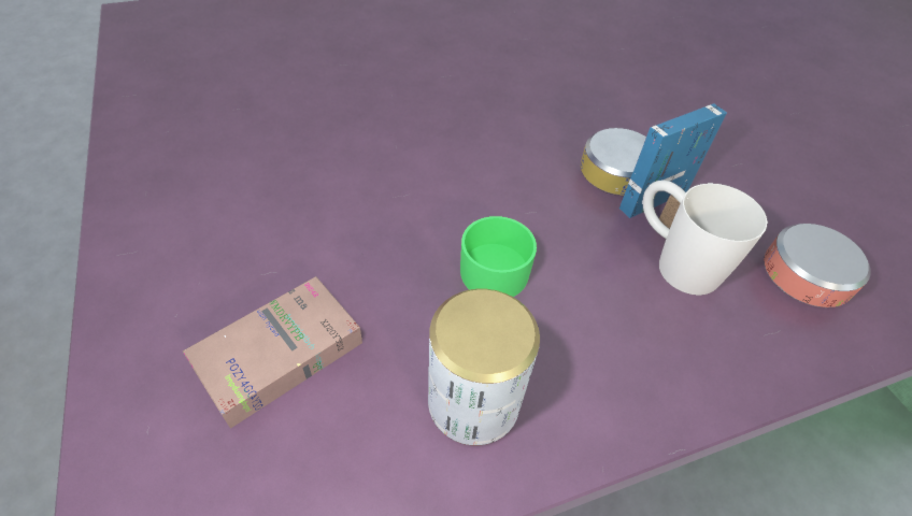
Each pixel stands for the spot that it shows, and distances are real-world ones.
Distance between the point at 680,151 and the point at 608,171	7.7 cm
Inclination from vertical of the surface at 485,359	90 degrees
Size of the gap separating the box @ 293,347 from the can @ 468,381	7.3 cm
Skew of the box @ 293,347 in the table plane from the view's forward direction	46 degrees
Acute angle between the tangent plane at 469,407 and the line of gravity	0 degrees
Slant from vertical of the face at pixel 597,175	0 degrees
